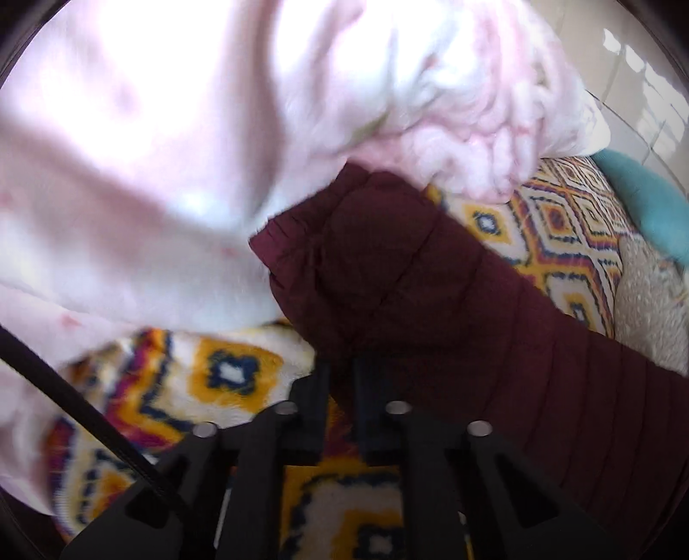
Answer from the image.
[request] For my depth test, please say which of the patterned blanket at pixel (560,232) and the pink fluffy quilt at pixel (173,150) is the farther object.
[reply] the patterned blanket
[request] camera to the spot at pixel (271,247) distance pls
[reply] about 5.0 inches
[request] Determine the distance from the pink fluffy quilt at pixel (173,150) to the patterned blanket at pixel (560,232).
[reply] about 14.4 inches
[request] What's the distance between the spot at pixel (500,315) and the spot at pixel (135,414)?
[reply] about 9.0 inches
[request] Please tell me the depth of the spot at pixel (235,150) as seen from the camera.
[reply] about 4.3 inches
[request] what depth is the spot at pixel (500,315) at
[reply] about 5.4 inches
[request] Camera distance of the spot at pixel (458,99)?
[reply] about 6.3 inches
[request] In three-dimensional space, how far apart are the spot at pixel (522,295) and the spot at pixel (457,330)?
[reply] about 2.5 inches
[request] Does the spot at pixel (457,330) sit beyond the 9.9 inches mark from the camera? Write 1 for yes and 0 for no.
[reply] 0
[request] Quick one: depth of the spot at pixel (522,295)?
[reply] about 5.8 inches
